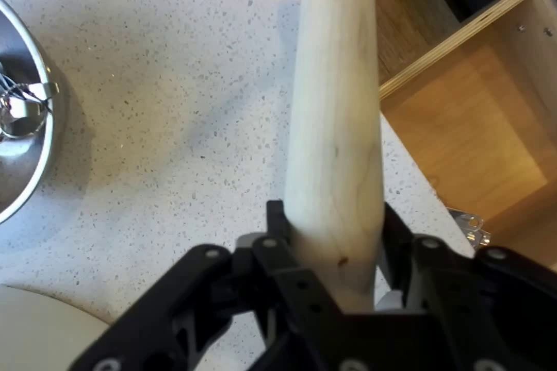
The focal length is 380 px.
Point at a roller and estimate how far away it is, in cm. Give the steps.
Location: (337, 102)
Edges: (287, 156), (381, 156)
Span in pixels = 381 − 287 = 94 px
Real span ≈ 4.0 cm
Distance from the camera = focal length × real span / span in pixels = 380 × 4.0 / 94 = 16.2 cm
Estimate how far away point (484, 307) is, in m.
0.090
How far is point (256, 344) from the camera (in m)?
0.361
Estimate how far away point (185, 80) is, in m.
0.324
